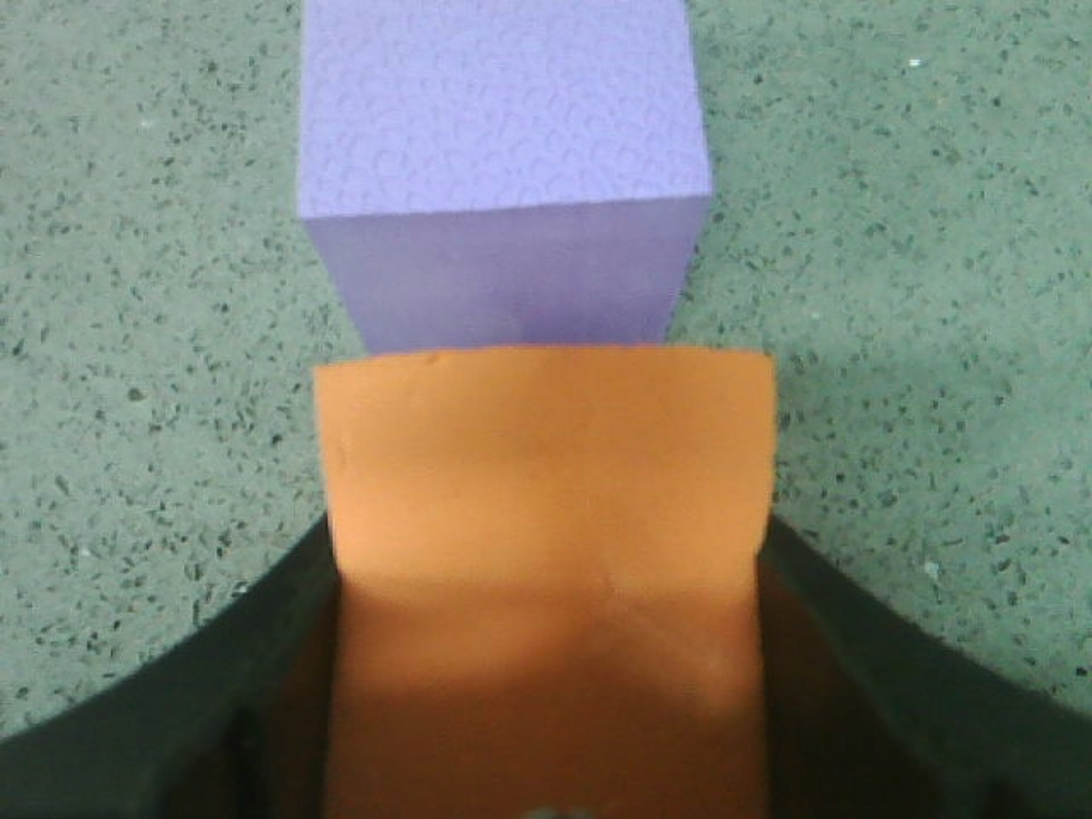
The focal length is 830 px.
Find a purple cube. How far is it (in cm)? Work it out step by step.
Pixel: (505, 183)
Opposite edges: (299, 176), (710, 176)
Span in the image = 710 − 299 = 411 px
Actual span ≈ 6.0 cm
Distance from the camera = focal length × actual span / span in the image = 830 × 6.0 / 411 = 12.1 cm
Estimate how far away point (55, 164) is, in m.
0.19
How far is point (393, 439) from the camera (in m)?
0.10
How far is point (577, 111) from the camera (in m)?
0.12
